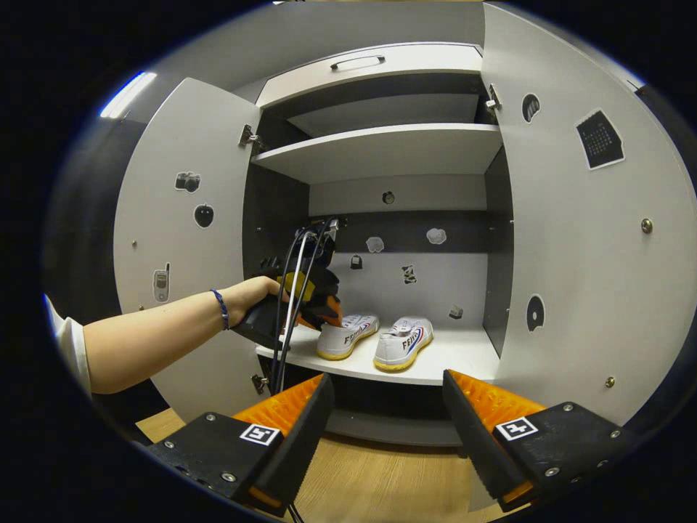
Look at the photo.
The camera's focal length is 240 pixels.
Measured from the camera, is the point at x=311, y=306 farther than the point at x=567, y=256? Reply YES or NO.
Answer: YES.
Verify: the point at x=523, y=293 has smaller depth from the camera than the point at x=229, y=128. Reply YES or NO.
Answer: YES.
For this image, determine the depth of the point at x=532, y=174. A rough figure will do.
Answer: Approx. 17 cm.
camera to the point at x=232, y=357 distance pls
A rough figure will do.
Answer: Approx. 38 cm.
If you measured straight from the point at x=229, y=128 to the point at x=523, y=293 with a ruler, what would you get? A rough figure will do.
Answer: Approx. 58 cm.
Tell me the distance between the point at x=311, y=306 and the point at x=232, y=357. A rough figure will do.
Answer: Approx. 21 cm.
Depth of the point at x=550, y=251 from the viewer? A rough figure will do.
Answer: Approx. 14 cm.
